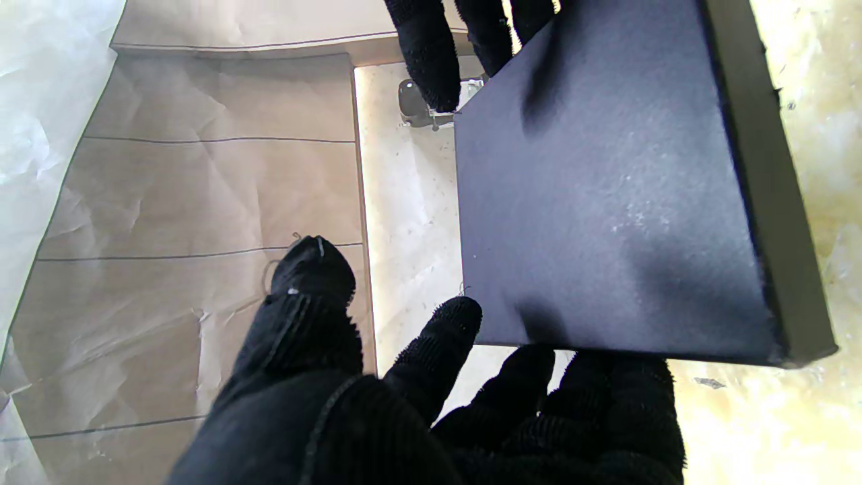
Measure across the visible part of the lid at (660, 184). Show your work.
True size ≈ 14.0 cm
Opposite edges: (457, 197), (796, 176)
Size in the image = sqrt((796 - 457)^2 + (197 - 176)^2) = 340 px
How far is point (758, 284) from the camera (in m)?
0.092
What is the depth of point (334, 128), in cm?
73.1
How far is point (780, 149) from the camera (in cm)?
10.6
